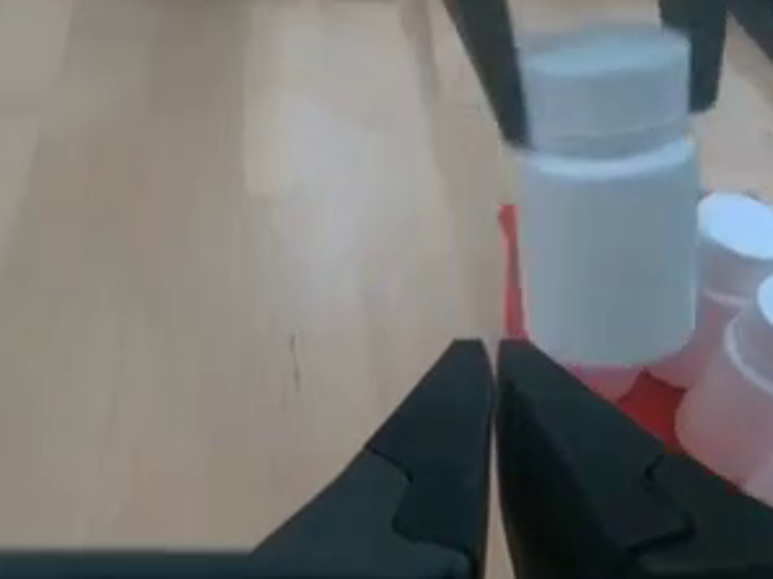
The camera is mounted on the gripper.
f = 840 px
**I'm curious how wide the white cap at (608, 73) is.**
32 mm

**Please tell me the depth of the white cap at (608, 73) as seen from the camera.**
163 mm

